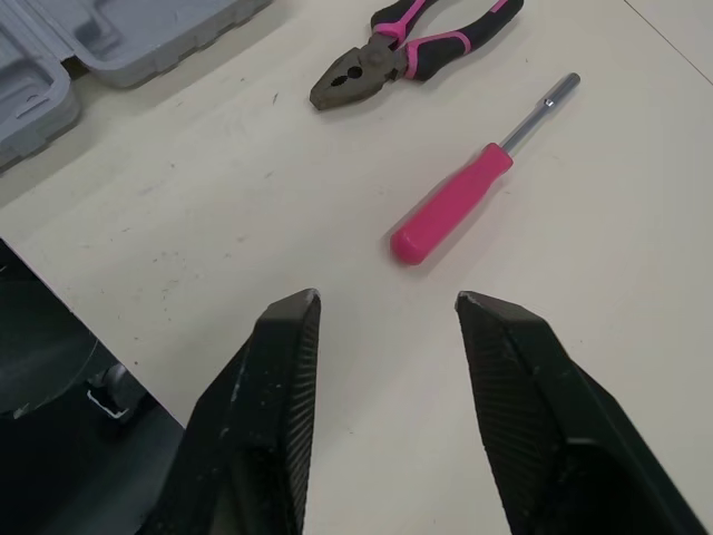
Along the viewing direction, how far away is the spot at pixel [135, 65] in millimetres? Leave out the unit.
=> 199
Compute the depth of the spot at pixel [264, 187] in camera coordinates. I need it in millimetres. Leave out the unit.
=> 219
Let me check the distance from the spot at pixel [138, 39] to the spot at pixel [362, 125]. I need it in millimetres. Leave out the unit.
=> 120
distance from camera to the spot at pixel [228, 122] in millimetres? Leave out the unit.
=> 222
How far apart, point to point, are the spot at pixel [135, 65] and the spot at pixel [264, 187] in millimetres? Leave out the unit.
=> 80
